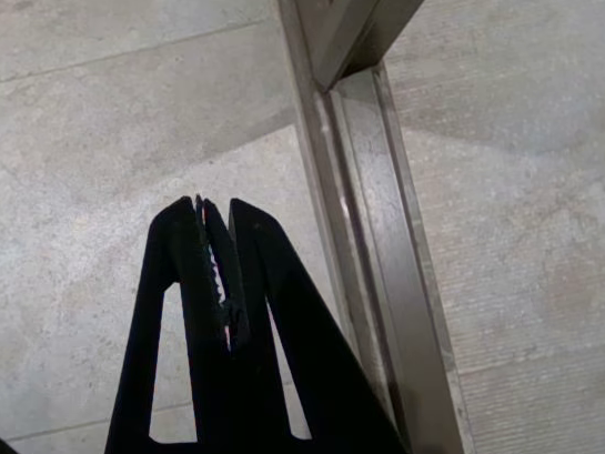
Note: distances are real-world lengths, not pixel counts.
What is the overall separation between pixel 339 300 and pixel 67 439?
25.3 centimetres

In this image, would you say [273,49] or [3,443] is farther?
[273,49]

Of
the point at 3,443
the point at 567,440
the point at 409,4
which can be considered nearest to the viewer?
the point at 409,4

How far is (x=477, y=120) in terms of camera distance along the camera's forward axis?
24.45 inches

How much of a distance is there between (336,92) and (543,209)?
19.6cm

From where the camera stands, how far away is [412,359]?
55.4 centimetres

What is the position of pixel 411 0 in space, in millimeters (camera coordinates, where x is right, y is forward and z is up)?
(59, 430, 128)

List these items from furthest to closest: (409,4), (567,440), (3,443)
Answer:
(567,440), (3,443), (409,4)

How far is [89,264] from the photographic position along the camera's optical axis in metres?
0.59

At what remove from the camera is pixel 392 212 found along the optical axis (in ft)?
1.85

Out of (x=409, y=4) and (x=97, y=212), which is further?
(x=97, y=212)

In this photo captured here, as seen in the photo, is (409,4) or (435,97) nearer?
(409,4)

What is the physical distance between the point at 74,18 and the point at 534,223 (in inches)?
16.46

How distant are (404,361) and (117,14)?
1.219 feet

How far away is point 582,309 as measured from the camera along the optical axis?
0.62 metres

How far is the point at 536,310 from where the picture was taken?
2.016 feet

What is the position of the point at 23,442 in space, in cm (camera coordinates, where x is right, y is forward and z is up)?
(-23.1, 56.3, -18.0)

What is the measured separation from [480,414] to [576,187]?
198mm

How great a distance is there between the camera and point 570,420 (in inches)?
24.13

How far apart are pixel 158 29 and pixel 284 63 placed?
113 millimetres

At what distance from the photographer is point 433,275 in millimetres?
570

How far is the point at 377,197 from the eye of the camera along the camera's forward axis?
0.56m

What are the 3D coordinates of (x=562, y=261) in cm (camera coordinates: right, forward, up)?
(20.1, 62.1, -2.8)
